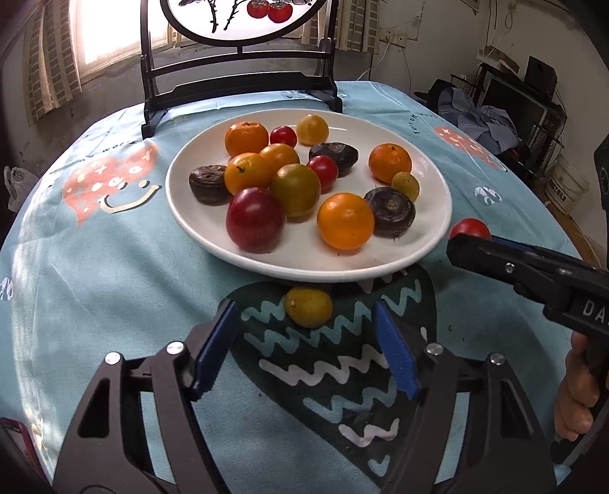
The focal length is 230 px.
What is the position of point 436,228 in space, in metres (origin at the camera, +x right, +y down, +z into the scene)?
(0.097, -0.009, 0.153)

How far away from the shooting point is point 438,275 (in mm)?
161

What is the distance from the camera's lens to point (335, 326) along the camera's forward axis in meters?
0.136

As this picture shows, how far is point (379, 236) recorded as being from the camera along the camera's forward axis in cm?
17.4

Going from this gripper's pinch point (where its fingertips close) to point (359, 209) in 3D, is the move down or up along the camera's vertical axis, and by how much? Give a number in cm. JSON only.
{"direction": "up", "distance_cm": 5.5}

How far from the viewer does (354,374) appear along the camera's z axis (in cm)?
11.6

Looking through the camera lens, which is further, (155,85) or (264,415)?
(155,85)

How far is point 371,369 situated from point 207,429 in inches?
3.93

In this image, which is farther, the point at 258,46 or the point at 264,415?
the point at 258,46

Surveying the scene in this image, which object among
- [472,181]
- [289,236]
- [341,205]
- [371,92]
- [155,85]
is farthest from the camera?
[371,92]

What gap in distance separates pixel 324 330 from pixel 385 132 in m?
0.245

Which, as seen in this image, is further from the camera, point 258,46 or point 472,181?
point 258,46

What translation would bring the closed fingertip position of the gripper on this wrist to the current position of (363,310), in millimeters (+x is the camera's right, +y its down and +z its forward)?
(38, 10, 13)

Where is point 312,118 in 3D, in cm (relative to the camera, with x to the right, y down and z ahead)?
(0.9, -14.0, 24.2)

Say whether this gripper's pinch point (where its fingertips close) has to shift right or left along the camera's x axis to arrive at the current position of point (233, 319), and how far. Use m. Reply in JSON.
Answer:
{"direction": "left", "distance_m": 0.033}

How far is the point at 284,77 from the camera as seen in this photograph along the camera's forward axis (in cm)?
37.1

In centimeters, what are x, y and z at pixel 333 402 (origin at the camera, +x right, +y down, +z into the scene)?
(1.6, 8.7, 10.4)

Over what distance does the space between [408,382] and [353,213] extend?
0.335ft

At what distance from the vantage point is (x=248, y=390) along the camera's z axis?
0.347ft

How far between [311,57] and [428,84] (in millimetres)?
1156

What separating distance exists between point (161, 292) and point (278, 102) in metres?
0.400

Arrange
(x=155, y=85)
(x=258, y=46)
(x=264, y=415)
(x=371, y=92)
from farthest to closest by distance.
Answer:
(x=258, y=46) → (x=371, y=92) → (x=155, y=85) → (x=264, y=415)

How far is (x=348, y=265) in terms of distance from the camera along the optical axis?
152 mm

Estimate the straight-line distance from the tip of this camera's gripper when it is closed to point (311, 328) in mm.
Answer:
18

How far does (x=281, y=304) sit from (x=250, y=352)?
0.036 m

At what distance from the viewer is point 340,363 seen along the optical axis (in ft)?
0.391

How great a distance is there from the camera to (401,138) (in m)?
0.247
